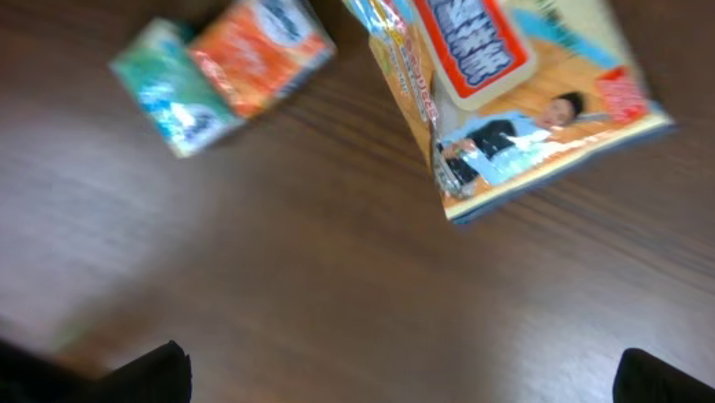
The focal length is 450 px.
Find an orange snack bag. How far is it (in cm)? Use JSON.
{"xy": [264, 44], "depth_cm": 26.7}
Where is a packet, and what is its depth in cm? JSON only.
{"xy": [509, 69], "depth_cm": 24.4}
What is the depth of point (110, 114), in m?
0.333
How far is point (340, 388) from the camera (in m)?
0.366
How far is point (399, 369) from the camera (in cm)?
34.9
